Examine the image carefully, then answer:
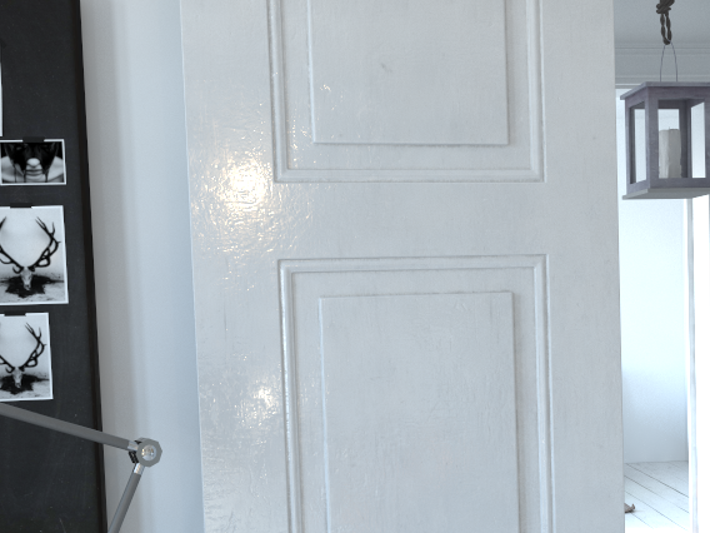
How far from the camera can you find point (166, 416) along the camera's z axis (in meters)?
1.79

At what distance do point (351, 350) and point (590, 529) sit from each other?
486 mm

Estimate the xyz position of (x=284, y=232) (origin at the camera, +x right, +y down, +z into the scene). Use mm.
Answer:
(-102, -49, 1649)

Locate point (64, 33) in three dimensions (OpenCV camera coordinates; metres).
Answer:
(-0.43, -0.35, 1.75)

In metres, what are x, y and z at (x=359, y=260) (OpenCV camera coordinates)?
(0.01, -0.01, 1.67)

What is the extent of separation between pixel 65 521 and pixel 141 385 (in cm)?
24

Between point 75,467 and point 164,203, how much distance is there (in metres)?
0.43

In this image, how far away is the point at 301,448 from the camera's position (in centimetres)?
165

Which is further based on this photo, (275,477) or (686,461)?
(686,461)

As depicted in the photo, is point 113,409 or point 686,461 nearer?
point 113,409

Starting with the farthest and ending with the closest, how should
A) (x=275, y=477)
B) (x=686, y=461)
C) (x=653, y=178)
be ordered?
(x=686, y=461) > (x=653, y=178) > (x=275, y=477)

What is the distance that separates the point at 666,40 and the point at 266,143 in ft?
6.65

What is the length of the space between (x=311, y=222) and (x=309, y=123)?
145mm

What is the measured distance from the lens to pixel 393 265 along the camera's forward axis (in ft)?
5.52

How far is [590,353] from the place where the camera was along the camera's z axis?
1.73 m

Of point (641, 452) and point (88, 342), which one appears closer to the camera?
point (88, 342)

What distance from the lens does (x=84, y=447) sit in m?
1.73

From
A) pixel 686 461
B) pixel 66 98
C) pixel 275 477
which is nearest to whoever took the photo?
pixel 275 477

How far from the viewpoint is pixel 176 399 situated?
1.79m

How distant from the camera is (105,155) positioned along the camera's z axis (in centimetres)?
180

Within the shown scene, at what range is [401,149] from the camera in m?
1.70

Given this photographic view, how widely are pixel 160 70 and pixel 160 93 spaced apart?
3 centimetres

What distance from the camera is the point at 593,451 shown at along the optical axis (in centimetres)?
173
